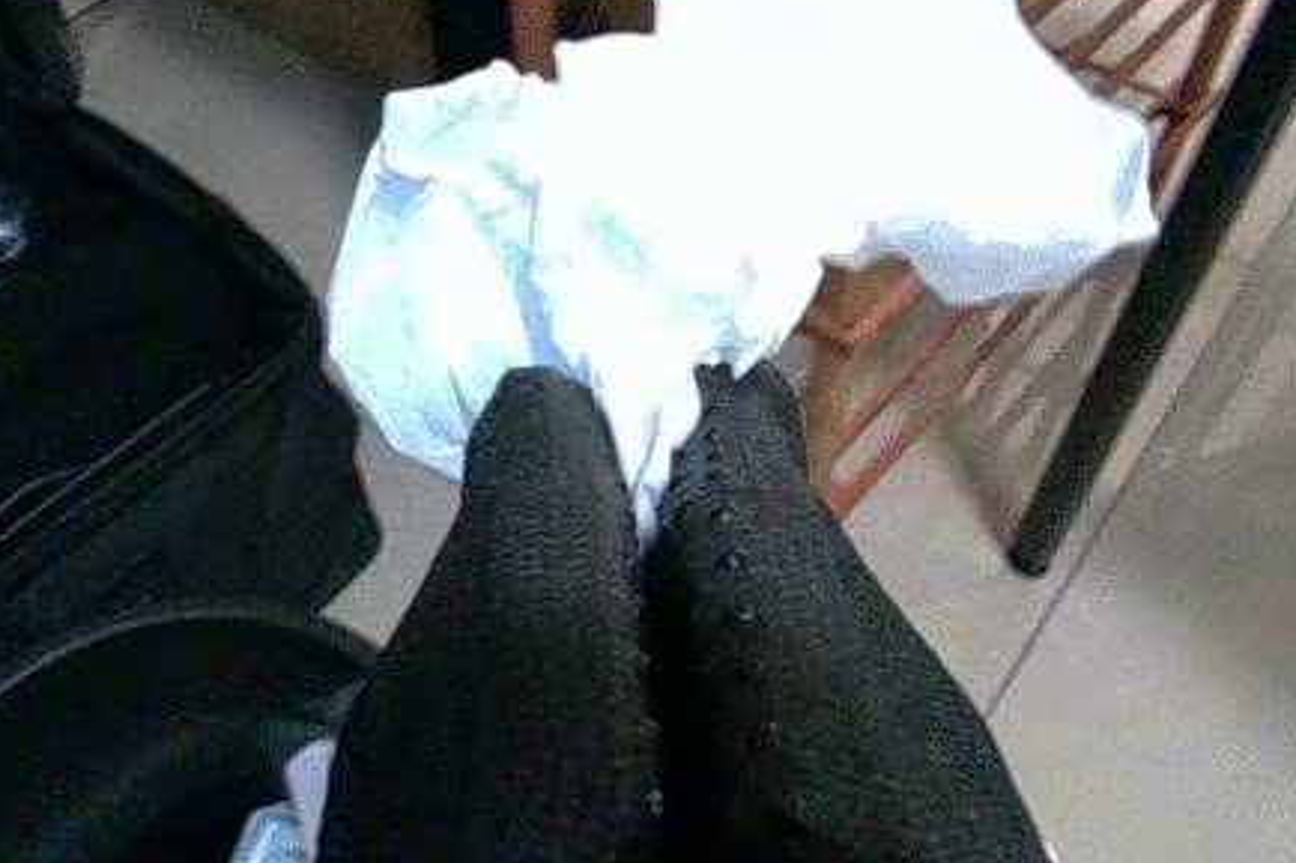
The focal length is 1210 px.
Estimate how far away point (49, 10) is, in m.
1.077
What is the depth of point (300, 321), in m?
0.644
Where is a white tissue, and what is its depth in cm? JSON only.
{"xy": [837, 94], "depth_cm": 11.3}
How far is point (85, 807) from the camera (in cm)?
55.2
